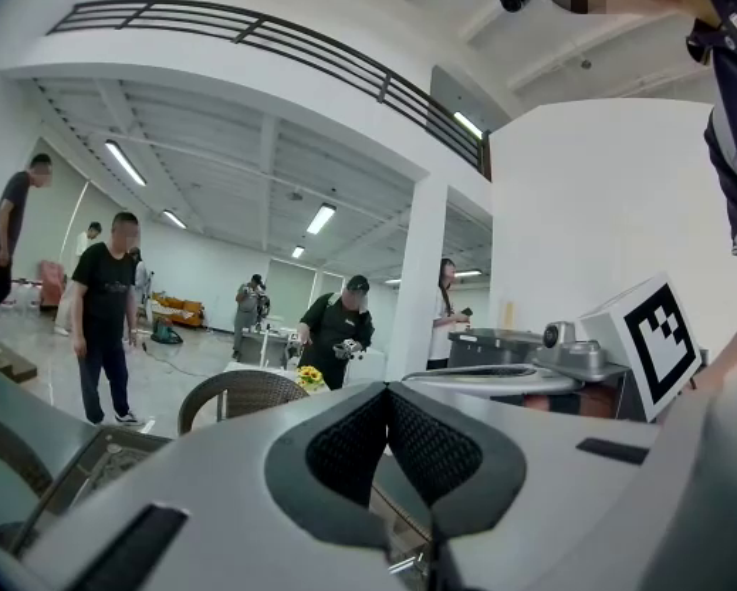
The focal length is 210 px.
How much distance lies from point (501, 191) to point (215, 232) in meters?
5.907

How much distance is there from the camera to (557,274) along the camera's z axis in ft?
4.499

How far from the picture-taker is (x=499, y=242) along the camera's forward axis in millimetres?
1935

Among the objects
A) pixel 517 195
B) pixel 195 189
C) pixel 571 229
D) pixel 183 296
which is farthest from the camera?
pixel 183 296

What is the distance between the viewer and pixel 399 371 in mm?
1477

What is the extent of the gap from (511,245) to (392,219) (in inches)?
67.36

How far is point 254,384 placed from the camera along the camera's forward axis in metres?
0.866

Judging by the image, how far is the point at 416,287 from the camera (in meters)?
1.513

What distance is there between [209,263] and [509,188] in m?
6.036

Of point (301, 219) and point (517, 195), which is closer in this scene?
point (517, 195)

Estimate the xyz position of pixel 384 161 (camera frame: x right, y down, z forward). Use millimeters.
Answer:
(118, -1106, 1573)

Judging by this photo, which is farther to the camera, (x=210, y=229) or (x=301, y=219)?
(x=210, y=229)

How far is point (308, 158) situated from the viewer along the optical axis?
6.545 feet

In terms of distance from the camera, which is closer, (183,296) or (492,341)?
(492,341)

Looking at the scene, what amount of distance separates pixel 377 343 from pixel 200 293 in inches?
183.20

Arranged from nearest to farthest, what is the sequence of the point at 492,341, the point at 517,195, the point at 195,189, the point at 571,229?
1. the point at 492,341
2. the point at 571,229
3. the point at 517,195
4. the point at 195,189

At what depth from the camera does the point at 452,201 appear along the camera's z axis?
6.342 feet

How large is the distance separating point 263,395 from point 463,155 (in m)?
2.949

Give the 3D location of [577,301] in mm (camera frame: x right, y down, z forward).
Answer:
(1560, 78, 1208)

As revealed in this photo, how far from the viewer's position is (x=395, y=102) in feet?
5.523

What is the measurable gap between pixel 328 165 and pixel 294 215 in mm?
1667

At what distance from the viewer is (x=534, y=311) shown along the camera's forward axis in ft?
4.971

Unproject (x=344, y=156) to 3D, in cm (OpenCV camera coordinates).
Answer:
(-25.9, -138.1, 190.0)
